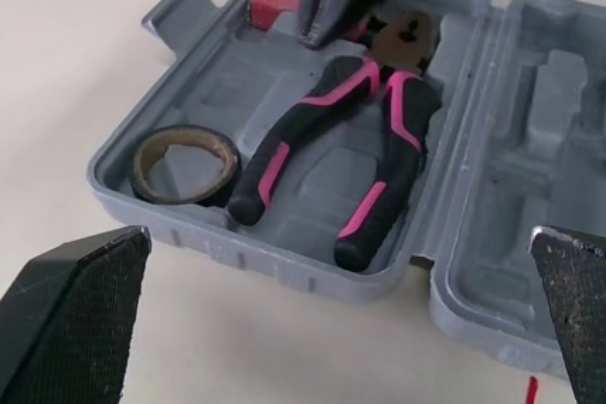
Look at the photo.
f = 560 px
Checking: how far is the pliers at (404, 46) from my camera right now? Looks like 26.3 centimeters.
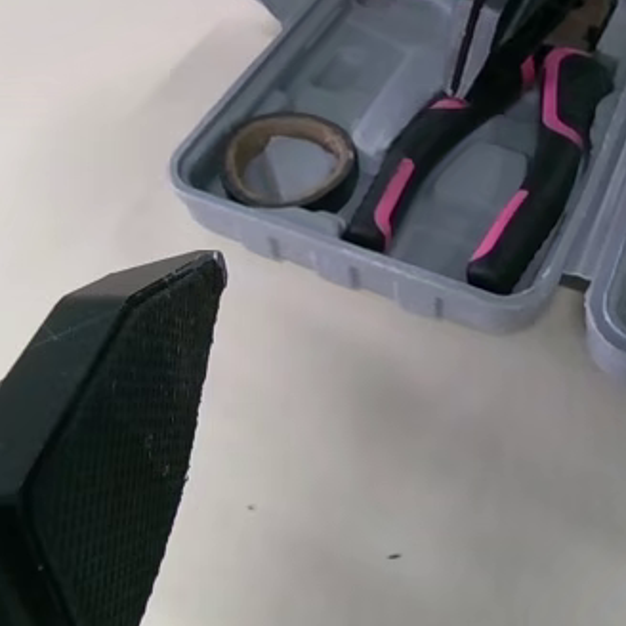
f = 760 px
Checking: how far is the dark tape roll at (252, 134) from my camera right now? Looks like 24.5 centimeters.
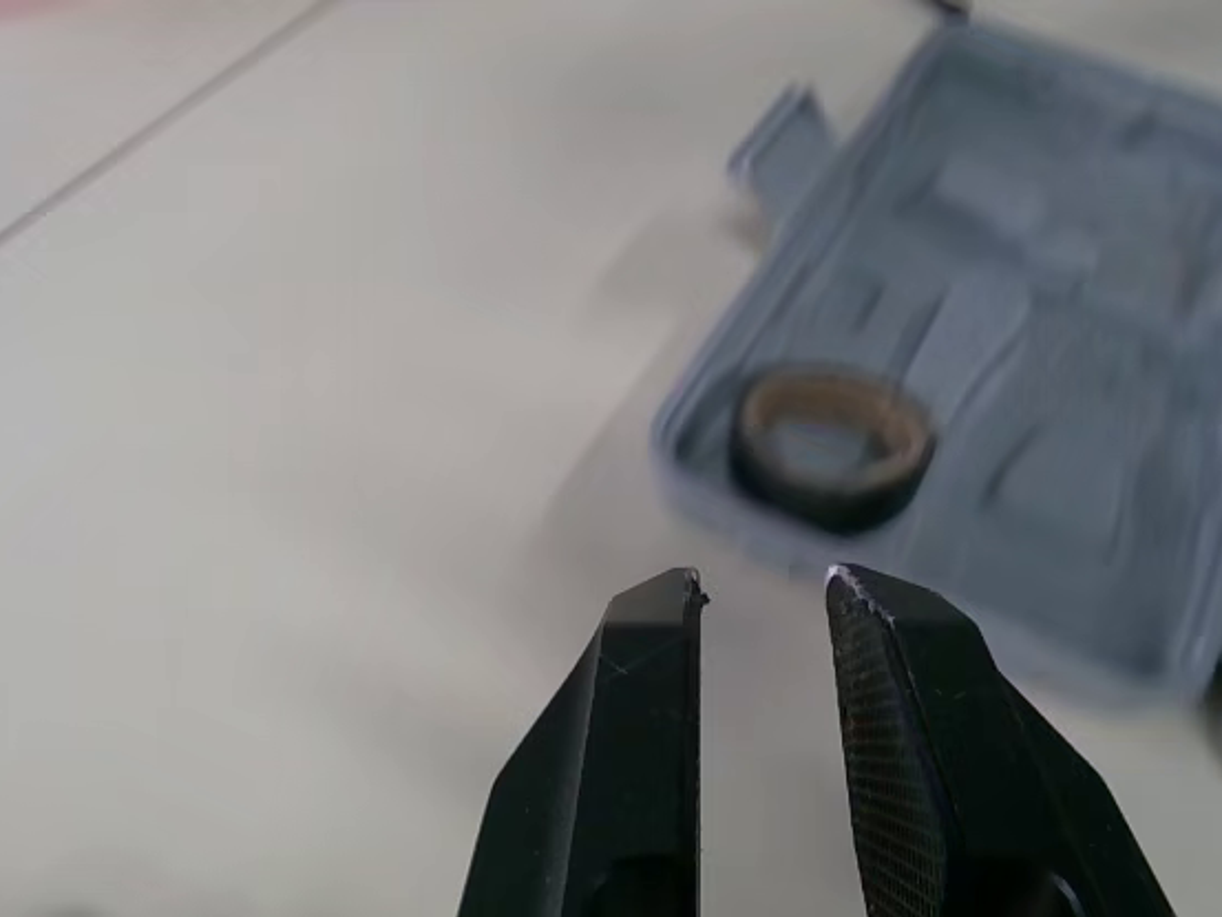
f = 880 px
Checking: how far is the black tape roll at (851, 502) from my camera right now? Looks like 18.1 centimeters.
